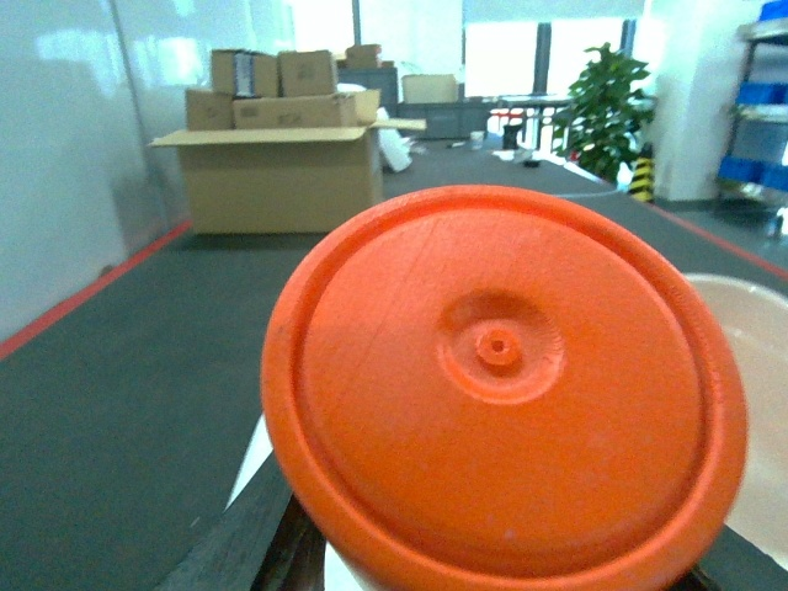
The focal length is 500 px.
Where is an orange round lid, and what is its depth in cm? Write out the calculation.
Location: (505, 400)
Opposite edges: (262, 386), (740, 389)
Size in pixels = sqrt((740 - 262)^2 + (389 - 386)^2) = 478 px
Actual size ≈ 6.1 cm
Distance from the camera = focal length * actual size / size in pixels = 500 * 6.1 / 478 = 6.4 cm
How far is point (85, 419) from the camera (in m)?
0.577
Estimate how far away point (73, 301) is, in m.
0.910
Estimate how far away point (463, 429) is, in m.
0.063
